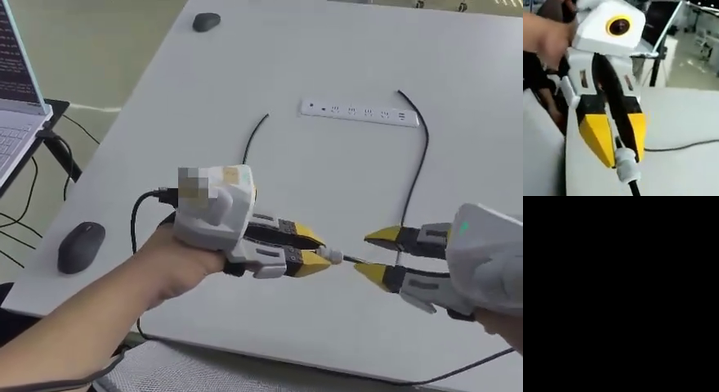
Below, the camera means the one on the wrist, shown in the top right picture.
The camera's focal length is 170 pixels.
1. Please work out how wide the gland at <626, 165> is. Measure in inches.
about 0.6 inches
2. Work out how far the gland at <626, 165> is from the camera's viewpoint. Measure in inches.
about 4.8 inches
